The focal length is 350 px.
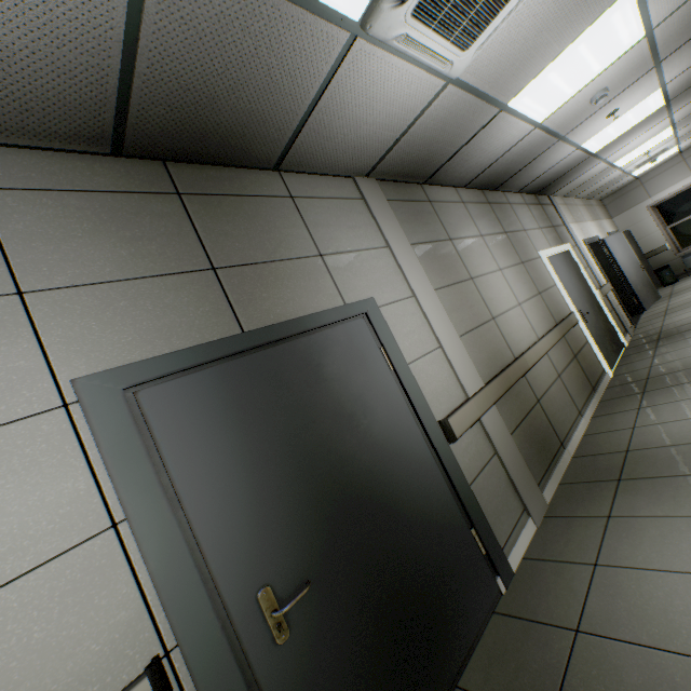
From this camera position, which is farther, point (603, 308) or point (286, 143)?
point (603, 308)

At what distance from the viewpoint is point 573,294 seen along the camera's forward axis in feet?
18.6

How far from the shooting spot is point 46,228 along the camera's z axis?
1.51 meters

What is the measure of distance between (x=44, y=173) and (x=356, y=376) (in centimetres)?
187

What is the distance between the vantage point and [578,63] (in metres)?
3.00

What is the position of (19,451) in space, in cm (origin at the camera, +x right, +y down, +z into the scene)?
(-113, 37, 120)

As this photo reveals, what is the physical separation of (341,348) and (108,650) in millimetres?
1666

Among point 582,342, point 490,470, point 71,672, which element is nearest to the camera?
point 71,672

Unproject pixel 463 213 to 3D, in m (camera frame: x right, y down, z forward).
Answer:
(1.46, -1.63, 4.27)

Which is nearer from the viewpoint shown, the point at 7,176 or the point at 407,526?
the point at 7,176

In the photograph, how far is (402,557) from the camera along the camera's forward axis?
193 centimetres

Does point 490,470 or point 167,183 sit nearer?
point 167,183

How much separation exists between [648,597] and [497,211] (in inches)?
182

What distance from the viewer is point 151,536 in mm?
1312

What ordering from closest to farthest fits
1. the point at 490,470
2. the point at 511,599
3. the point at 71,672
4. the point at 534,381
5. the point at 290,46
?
the point at 71,672 < the point at 290,46 < the point at 511,599 < the point at 490,470 < the point at 534,381

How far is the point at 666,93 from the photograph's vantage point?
476 centimetres

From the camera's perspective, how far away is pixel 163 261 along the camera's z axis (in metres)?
1.76

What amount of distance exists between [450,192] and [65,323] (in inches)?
164

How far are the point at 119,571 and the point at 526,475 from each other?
2893mm

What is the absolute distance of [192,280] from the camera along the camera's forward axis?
182cm

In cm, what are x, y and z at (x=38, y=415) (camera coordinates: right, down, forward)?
(-113, 26, 127)

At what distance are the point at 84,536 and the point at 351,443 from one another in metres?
1.25

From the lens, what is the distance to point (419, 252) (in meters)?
3.30
